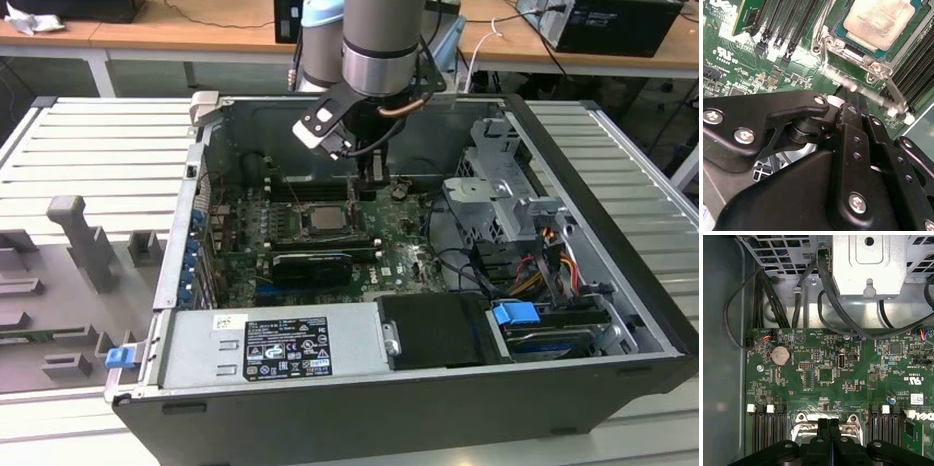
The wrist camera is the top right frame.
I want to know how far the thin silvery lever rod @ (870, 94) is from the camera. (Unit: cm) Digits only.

20.5

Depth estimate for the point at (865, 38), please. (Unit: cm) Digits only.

16.8

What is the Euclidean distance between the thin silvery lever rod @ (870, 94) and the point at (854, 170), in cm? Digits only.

14.1

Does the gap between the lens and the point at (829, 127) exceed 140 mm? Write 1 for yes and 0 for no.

0

